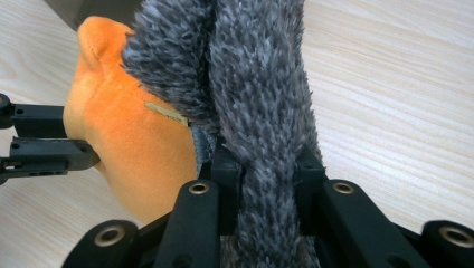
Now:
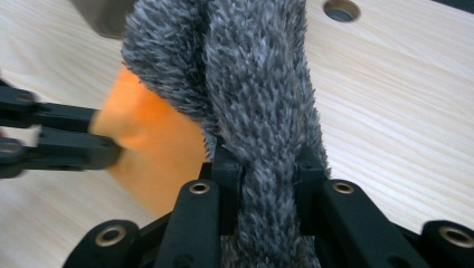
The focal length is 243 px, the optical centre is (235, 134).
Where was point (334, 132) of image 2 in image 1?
[325, 112]
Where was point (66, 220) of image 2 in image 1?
[54, 222]
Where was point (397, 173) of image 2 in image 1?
[392, 150]
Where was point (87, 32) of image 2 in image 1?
[66, 32]
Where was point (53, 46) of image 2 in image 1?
[32, 48]
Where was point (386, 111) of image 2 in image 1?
[378, 86]
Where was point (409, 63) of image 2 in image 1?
[401, 35]
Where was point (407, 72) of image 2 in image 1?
[399, 44]
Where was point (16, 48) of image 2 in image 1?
out of view
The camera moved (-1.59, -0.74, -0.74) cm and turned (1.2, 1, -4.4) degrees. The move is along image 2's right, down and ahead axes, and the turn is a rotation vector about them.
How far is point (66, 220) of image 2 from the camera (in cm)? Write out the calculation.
Match in image 1: (54, 222)
Lens distortion: small
With the camera's turn undone = (54, 222) rotated by (-1.2, -1, 4.4) degrees = (39, 214)
Disparity in x = 39 - 66 = -27 px
Pixels from centre = 39 - 235 = -196 px
Depth = (focal length * move right - pixels from centre * move ahead) / disparity = (243 * (-1.59) - (-196) * (-0.74)) / (-27) = (-386.37 - 145.04) / (-27) = -531.41 / (-27) = 19.7 cm
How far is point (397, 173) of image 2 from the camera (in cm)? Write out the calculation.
Match in image 1: (392, 150)
Lens distortion: small
With the camera's turn undone = (392, 150) rotated by (-1.2, -1, 4.4) degrees = (385, 167)
Disparity in x = 385 - 397 = -12 px
Pixels from centre = 385 - 235 = 150 px
Depth = (focal length * move right - pixels from centre * move ahead) / disparity = (243 * (-1.59) - 150 * (-0.74)) / (-12) = (-386.37 - (-111)) / (-12) = -275.37 / (-12) = 22.9 cm
